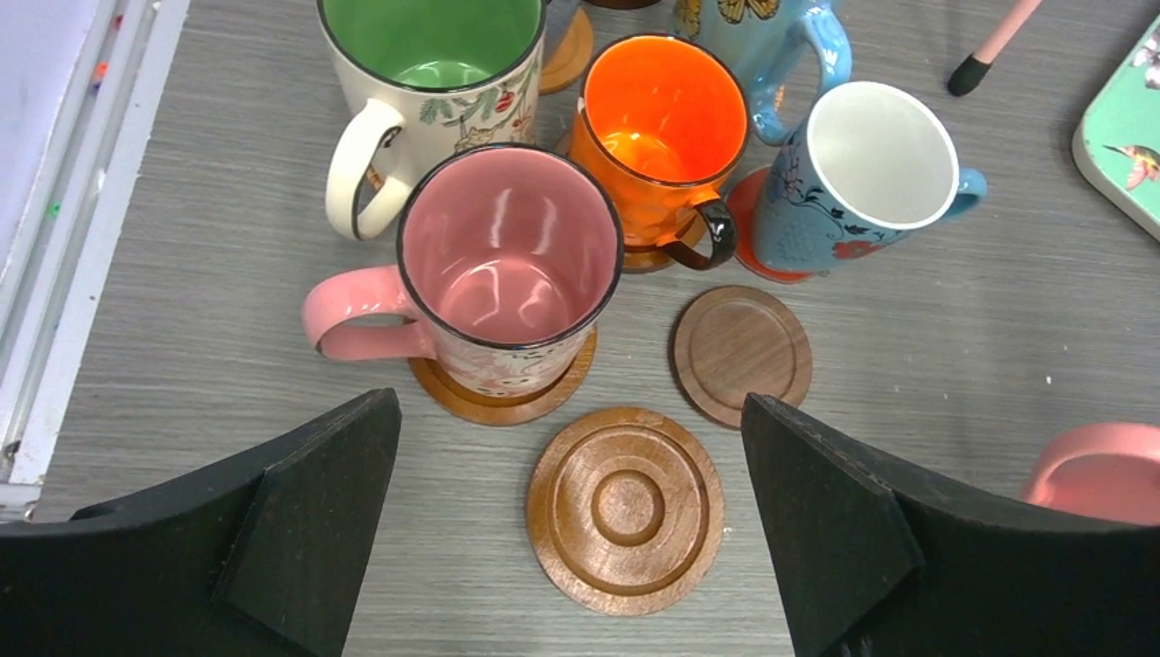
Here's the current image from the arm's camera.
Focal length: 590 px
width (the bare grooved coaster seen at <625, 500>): 11 cm
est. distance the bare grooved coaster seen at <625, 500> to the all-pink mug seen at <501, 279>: 14 cm
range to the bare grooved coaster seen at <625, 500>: 32 cm
